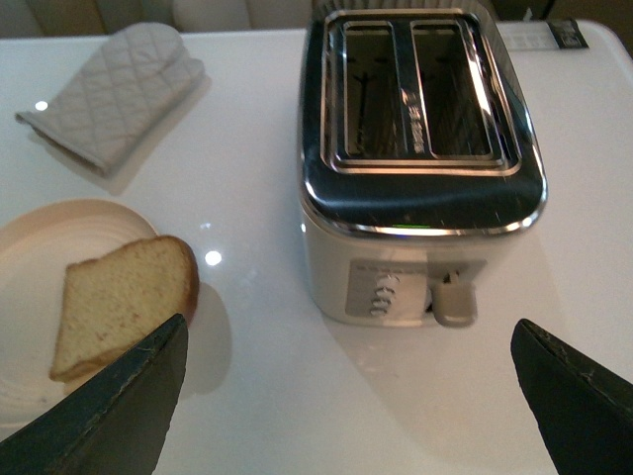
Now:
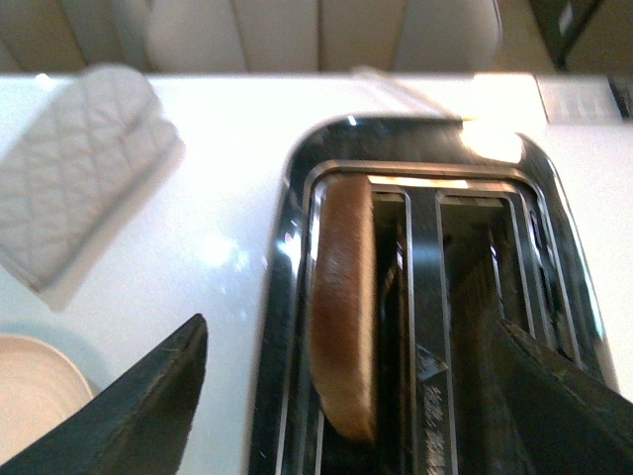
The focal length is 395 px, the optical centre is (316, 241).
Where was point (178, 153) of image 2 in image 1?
[206, 85]
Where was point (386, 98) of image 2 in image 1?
hidden
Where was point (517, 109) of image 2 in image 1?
hidden
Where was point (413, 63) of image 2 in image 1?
hidden
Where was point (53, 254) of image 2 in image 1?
[115, 147]
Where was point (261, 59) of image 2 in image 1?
[265, 29]
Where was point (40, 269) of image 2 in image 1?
[105, 156]
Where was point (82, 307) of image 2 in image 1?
[138, 189]
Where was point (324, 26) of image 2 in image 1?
out of view
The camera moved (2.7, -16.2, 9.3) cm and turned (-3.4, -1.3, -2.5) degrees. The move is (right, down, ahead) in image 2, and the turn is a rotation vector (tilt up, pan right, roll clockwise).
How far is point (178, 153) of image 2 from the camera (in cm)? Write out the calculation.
In image 1: (206, 85)
Lens distortion: small
Without the rotation = (206, 85) rotated by (3.4, 1.3, 2.5) degrees = (220, 54)
Disparity in y = 54 - 153 = -99 px
Pixels from centre = 54 - 241 = -187 px
Depth = (focal length * move down - pixels from centre * move ahead) / disparity = (395 * (-16.2) - (-187) * 9.3) / (-99) = (-6399 - (-1739.1)) / (-99) = -4659.9 / (-99) = 47.1 cm
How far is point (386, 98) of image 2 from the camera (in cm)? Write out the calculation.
In image 1: hidden, so can't triangulate
Depth by eye: about 49.8 cm
